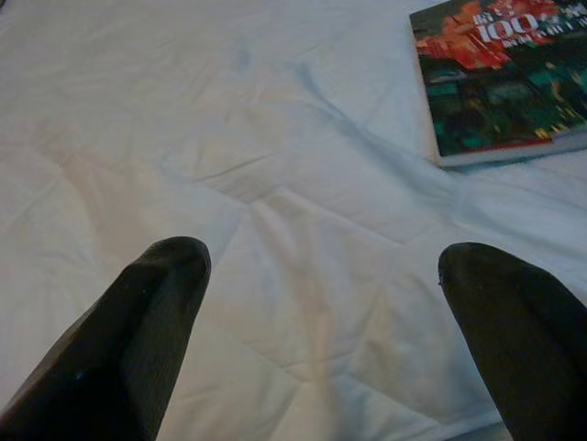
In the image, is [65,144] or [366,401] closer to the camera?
[366,401]

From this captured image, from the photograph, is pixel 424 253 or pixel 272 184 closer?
pixel 424 253

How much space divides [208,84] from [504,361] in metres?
0.399

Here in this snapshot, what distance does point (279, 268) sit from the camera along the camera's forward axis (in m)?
0.266

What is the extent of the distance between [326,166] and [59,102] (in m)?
0.385

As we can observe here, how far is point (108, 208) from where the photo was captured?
1.103 ft

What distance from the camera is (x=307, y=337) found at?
0.248 metres

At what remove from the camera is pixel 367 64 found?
1.182ft

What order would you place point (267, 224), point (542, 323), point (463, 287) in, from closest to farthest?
point (542, 323), point (463, 287), point (267, 224)

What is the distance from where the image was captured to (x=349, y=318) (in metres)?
0.244

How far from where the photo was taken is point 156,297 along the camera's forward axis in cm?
6.9

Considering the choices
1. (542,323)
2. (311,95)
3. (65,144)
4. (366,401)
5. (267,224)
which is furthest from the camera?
(65,144)

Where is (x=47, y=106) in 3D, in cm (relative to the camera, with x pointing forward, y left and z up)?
(47.2, 31.7, 14.5)

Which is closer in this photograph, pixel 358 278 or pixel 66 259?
pixel 358 278

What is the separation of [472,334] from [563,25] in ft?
1.137

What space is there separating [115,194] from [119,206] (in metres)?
0.017

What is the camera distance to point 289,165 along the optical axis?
0.300m

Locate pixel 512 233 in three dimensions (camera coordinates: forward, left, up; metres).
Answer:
(0.233, -0.135, -0.008)

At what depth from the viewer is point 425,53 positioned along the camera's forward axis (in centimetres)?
34.8

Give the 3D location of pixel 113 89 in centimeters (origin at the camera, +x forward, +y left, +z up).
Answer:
(45.4, 22.4, 16.0)

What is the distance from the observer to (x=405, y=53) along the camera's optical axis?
1.169 feet

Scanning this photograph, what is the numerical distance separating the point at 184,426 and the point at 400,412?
0.141 metres

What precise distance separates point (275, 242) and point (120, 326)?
21.5 cm
